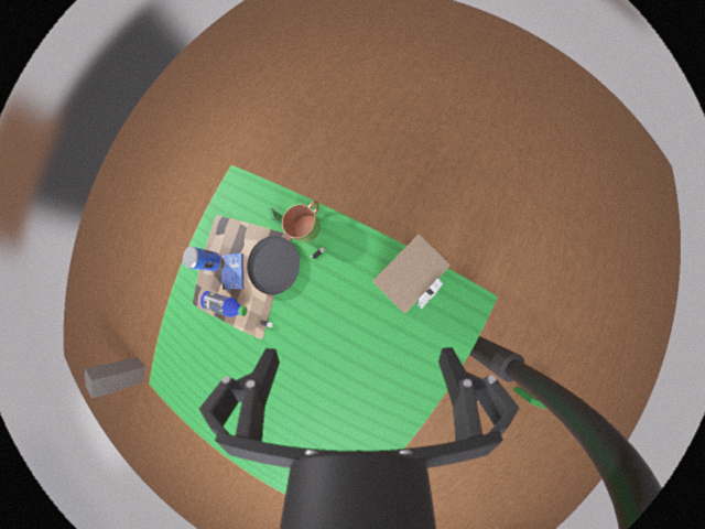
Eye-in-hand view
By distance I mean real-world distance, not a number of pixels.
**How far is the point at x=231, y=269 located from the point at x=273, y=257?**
about 14.8 cm

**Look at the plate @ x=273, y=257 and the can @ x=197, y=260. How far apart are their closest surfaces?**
about 11.5 cm

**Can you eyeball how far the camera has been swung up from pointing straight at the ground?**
about 9 deg

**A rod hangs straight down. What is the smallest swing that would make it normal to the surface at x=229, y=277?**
about 0 deg

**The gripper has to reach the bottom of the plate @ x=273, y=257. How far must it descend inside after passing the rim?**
about 1.3 cm

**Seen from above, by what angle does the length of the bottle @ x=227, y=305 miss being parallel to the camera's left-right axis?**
about 10 deg

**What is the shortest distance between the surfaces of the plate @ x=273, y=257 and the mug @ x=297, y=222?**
about 1.8 cm

